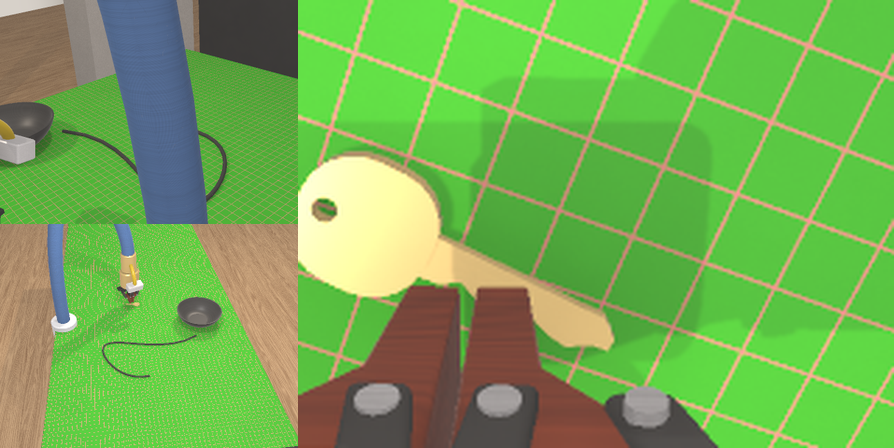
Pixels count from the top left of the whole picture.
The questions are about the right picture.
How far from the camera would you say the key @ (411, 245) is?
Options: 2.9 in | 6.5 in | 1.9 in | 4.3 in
4.3 in
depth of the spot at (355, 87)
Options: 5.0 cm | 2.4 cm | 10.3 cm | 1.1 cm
10.3 cm
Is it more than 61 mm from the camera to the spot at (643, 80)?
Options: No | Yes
Yes
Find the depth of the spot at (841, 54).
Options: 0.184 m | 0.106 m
0.106 m
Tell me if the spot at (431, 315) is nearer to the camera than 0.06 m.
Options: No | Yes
No
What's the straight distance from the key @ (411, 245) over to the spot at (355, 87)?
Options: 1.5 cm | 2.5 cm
2.5 cm
